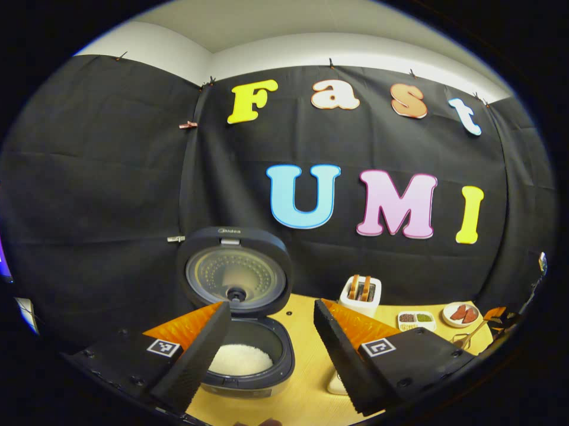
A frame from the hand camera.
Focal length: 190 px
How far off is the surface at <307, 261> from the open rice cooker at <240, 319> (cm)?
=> Somewhere around 51.1 centimeters.
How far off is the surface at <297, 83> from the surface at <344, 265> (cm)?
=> Somewhere around 107.3 centimeters.
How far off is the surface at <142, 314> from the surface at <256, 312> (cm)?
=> Somewhere around 78.7 centimeters.
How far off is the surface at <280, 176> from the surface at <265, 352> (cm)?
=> Somewhere around 78.0 centimeters.
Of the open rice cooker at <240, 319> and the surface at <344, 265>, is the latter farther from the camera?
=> yes
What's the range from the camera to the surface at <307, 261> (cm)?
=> Approximately 83.2 centimeters.
